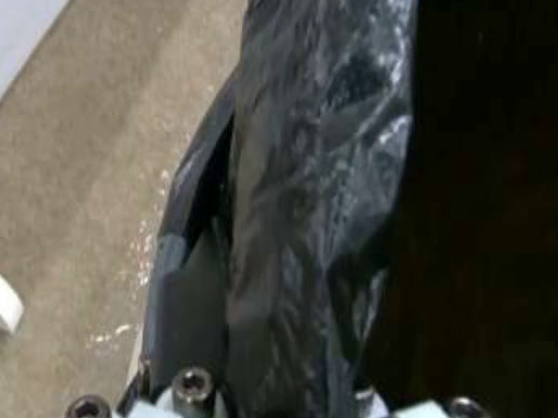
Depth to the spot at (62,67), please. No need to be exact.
0.67 m.
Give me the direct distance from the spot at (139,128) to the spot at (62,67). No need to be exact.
0.12 m.
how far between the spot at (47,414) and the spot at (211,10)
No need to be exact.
0.50 m.
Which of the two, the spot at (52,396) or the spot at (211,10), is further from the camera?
The spot at (211,10).
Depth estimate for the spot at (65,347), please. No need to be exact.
0.51 m.
